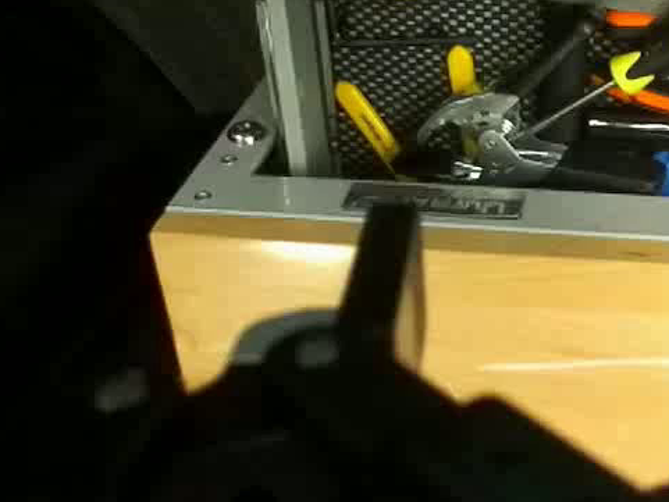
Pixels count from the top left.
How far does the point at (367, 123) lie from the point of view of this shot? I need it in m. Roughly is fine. about 0.60 m
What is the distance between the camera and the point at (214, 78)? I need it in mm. about 1570 mm
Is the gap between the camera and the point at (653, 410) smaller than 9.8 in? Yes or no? no
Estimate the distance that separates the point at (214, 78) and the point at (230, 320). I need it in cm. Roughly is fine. about 105 cm
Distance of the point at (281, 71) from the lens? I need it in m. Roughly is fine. about 0.57 m
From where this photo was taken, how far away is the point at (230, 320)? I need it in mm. about 574 mm
